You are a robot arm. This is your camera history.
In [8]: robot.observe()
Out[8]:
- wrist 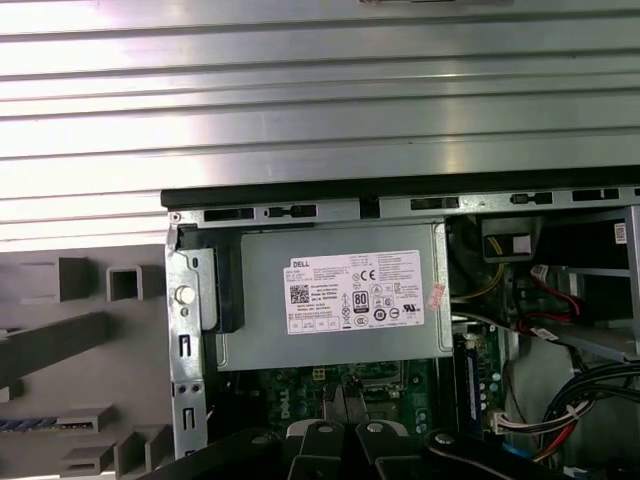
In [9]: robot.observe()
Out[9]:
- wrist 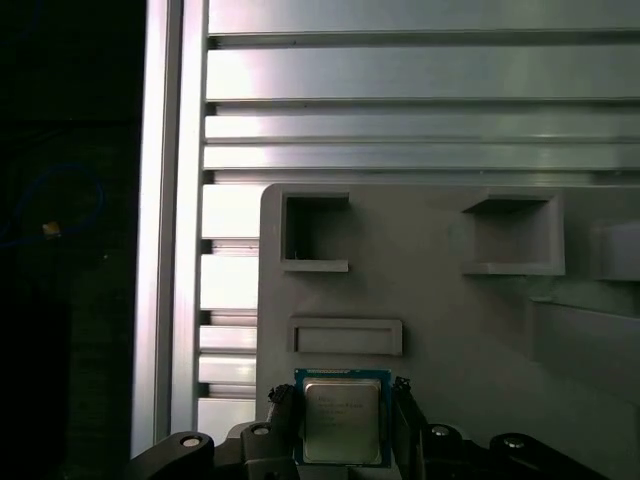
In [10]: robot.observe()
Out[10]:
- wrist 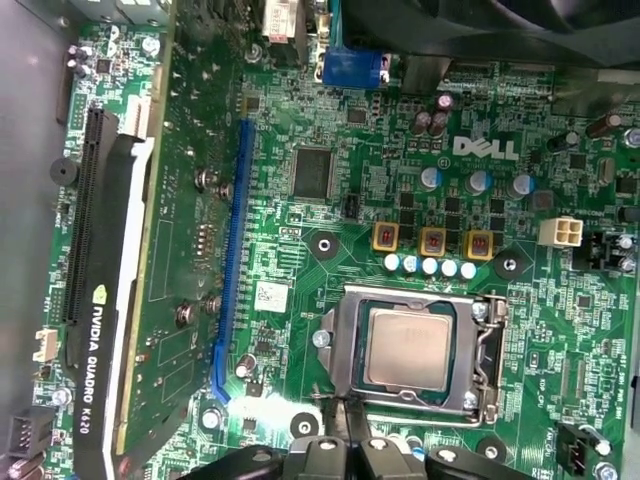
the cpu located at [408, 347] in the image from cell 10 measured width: 32 millimeters.
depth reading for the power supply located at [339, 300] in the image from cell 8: 224 millimeters.
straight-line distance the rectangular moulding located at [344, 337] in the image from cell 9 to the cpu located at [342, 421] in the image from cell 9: 56 millimeters.
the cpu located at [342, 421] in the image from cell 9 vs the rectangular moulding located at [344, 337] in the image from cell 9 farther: The rectangular moulding.
